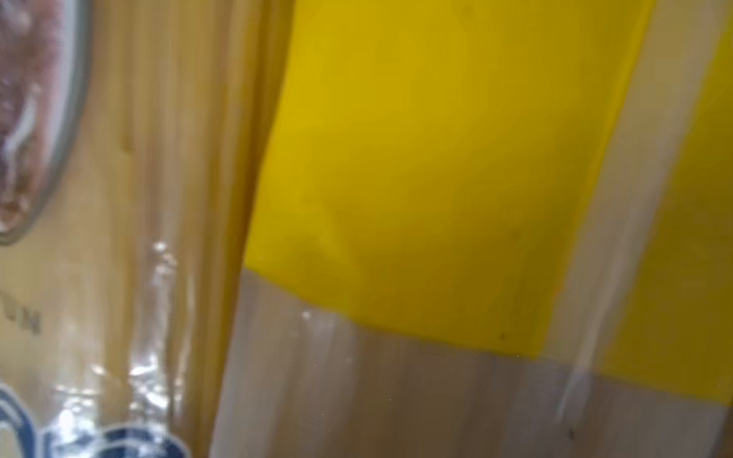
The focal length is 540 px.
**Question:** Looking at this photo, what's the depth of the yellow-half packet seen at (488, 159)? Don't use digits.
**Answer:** three inches

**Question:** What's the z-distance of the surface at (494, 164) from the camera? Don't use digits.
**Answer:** three inches

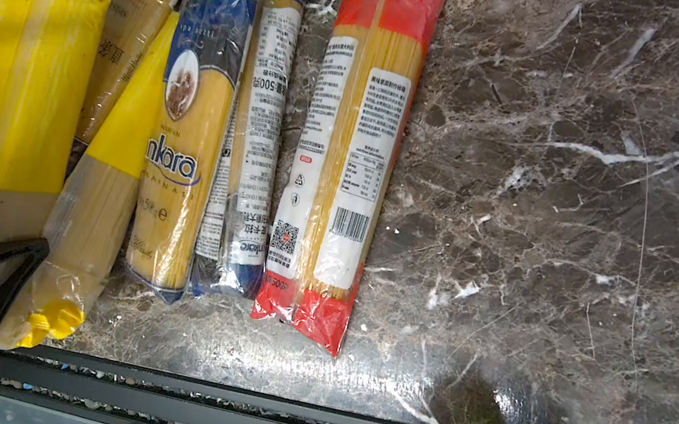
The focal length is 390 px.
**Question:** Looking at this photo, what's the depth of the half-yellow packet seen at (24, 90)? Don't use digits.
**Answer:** eleven inches

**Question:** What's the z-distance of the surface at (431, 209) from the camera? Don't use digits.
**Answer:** thirteen inches

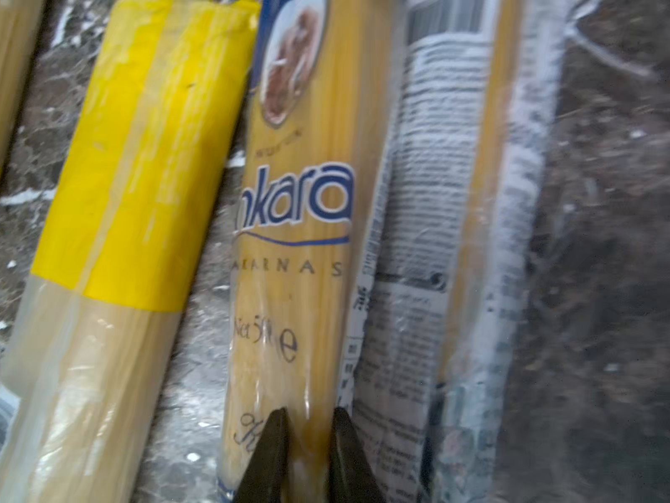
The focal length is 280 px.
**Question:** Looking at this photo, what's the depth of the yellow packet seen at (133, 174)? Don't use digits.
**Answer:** five inches

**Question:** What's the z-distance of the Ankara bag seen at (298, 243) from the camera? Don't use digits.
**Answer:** three inches

